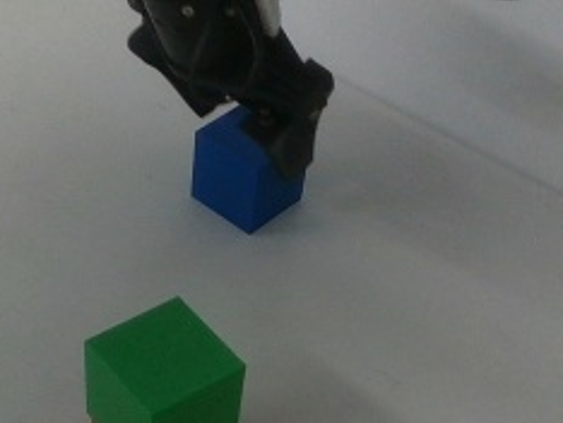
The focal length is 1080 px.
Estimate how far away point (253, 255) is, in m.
0.66
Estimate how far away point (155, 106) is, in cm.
75.3
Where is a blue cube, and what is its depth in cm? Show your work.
Pixel: (239, 188)
Edge pixels: (199, 130), (274, 214)
Apparent size = √((274 - 199)² + (214 - 130)²) = 113 px
True size ≈ 6.9 cm
Depth = focal length · true size / apparent size = 1080 · 6.9 / 113 = 65.9 cm
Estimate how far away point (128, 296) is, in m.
0.63
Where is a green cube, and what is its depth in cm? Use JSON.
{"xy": [164, 371], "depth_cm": 45.6}
